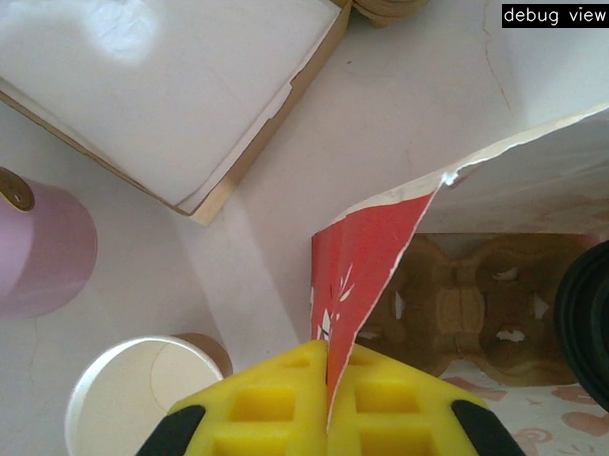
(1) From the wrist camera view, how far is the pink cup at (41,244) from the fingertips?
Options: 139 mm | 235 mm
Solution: 235 mm
